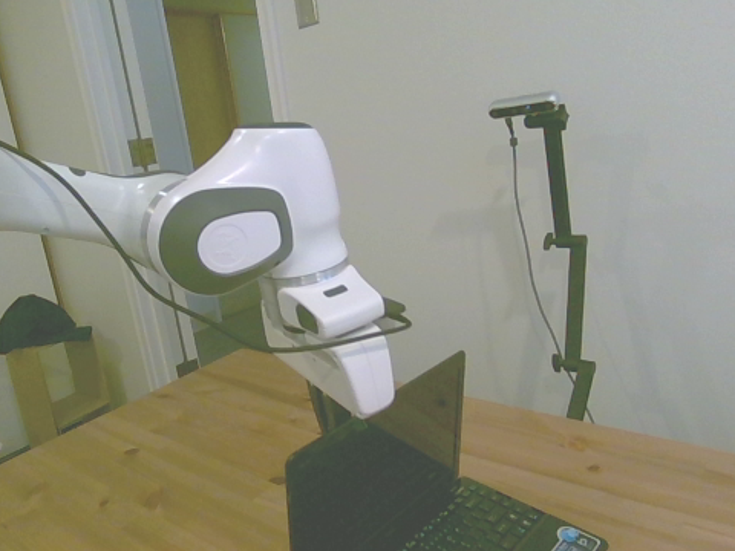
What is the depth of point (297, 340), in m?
0.600
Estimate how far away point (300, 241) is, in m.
0.516
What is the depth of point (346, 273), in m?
0.548
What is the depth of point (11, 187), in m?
0.474
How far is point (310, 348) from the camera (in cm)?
57.8
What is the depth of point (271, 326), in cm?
64.7
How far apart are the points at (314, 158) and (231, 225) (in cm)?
9.7
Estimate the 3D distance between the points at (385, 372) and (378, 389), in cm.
1.5
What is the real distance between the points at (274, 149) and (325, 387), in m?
0.225
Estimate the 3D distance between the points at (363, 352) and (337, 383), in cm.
5.1
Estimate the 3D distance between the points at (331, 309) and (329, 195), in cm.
10.0
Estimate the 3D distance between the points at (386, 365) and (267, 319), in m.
0.182
